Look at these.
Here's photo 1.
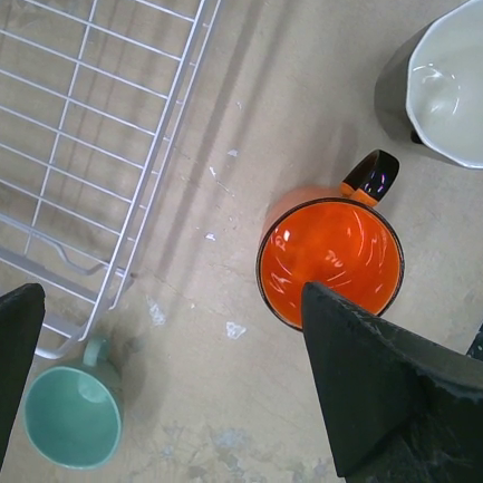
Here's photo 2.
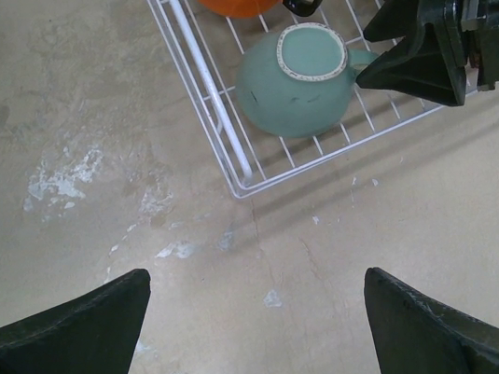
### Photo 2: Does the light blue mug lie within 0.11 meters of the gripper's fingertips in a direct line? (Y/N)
N

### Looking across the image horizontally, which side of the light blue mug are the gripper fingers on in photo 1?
right

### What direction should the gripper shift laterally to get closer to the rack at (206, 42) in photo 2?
left

